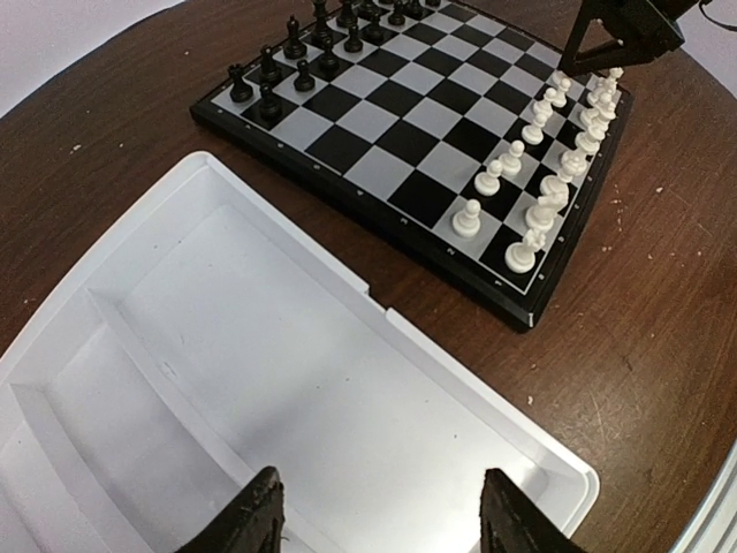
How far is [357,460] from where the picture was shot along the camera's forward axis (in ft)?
0.595

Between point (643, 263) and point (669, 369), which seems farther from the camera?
point (643, 263)

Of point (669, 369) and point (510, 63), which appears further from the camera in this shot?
point (510, 63)

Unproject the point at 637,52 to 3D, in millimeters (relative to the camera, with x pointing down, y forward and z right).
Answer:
(-166, 196, 182)

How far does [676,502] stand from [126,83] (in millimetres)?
563

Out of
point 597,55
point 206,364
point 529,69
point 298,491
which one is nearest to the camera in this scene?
point 298,491

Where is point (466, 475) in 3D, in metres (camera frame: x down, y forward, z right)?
(0.096, 0.180, 0.045)

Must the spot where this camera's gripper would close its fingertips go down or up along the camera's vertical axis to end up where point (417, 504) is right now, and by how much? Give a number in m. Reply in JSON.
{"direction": "down", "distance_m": 0.055}

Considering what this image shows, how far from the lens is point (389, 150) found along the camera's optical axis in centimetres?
23.6

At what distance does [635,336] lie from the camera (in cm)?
21.5

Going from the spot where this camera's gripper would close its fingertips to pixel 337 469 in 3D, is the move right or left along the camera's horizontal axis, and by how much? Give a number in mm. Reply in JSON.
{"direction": "left", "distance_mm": 21}

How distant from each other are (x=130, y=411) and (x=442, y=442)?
0.173 metres

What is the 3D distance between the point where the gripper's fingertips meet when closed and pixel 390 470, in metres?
0.095

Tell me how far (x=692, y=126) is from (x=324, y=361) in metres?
0.451

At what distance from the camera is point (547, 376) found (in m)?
0.205

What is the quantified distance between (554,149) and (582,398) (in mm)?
170

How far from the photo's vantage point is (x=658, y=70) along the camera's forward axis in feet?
1.124

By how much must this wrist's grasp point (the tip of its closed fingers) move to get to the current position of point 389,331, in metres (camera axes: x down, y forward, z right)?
(-0.033, 0.090, 0.004)

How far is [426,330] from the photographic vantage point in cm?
21.1

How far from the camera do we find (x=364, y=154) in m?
0.234

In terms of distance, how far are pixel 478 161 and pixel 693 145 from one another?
11.05 inches

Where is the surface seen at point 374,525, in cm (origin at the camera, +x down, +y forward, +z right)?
(11.9, 16.9, -0.2)

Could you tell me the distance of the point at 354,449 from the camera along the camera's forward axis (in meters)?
0.183

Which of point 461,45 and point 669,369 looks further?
point 461,45

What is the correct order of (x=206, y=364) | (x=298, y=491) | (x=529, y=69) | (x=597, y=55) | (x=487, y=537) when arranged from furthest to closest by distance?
(x=529, y=69) > (x=597, y=55) > (x=206, y=364) > (x=298, y=491) > (x=487, y=537)

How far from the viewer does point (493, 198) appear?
8.92 inches

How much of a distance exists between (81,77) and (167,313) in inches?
12.90
